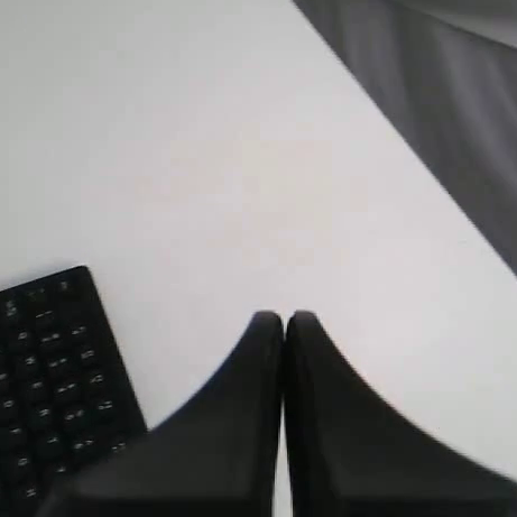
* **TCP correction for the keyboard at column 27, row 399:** Left: 6.4 in; down: 6.3 in.
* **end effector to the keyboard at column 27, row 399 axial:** 8.0 in.
